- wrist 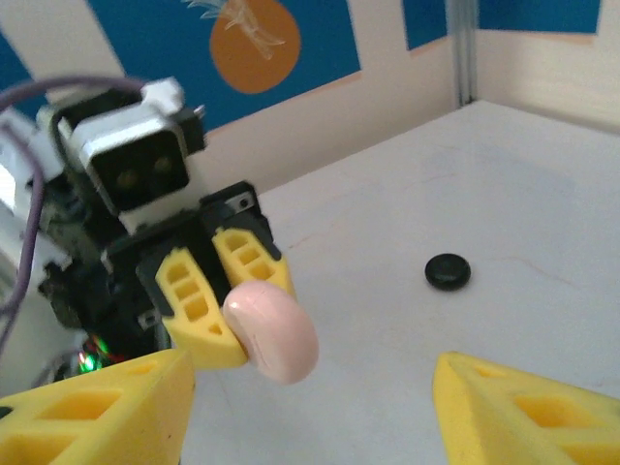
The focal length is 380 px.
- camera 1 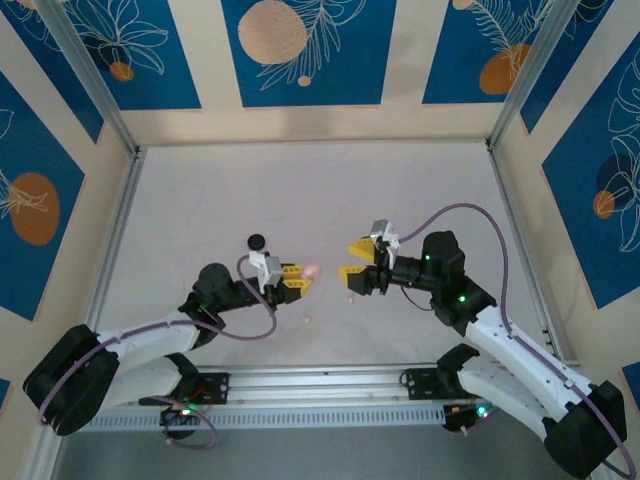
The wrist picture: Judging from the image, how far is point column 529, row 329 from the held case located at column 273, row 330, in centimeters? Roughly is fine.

31

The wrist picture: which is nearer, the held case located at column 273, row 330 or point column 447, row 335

held case located at column 273, row 330

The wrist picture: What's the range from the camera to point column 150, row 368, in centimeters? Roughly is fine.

8

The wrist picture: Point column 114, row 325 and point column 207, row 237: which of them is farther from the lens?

point column 114, row 325

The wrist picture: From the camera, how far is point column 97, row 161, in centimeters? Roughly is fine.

16

